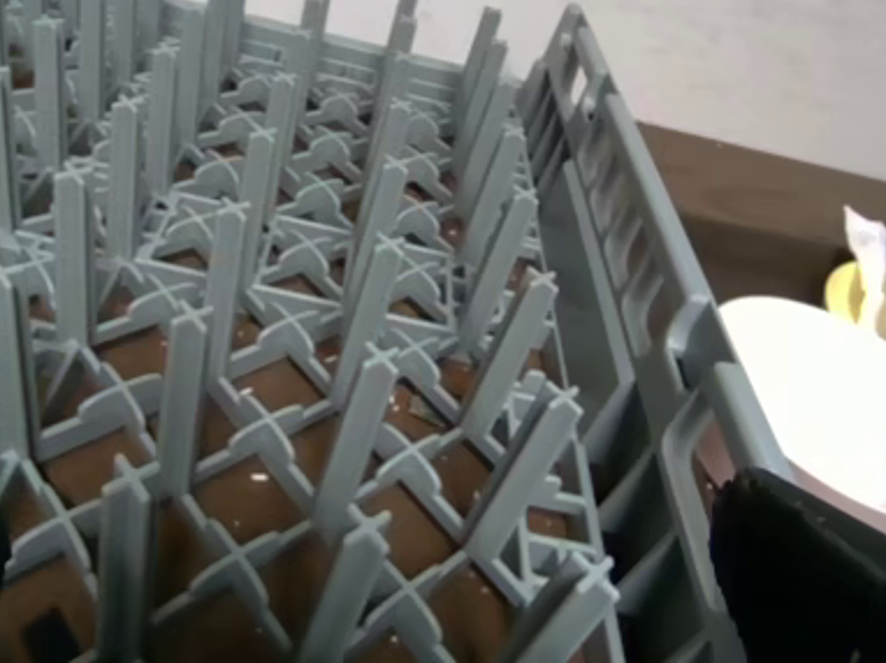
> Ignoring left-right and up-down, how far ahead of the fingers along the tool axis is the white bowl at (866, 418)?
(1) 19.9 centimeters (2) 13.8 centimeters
(1) 19.9 centimeters
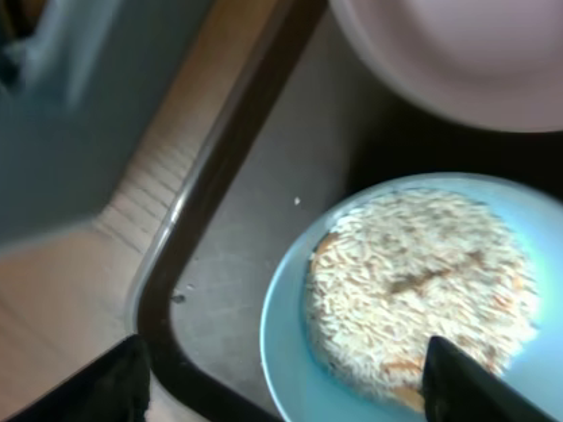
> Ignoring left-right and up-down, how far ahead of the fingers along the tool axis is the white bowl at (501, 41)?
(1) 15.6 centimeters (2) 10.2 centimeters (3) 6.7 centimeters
(2) 10.2 centimeters
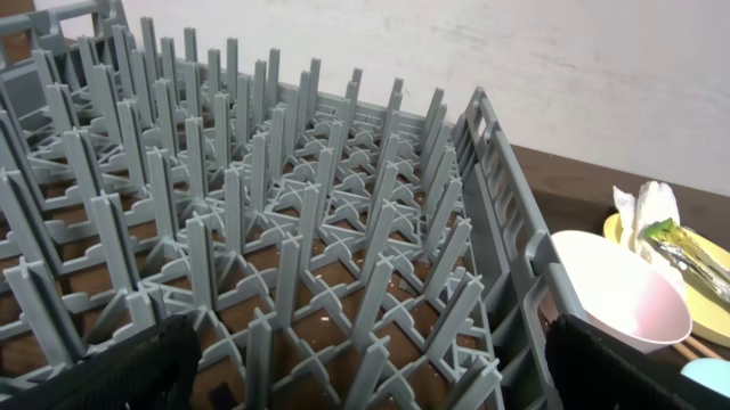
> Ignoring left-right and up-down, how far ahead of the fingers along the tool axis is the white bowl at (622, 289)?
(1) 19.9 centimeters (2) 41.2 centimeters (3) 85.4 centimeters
(1) 19.9 centimeters
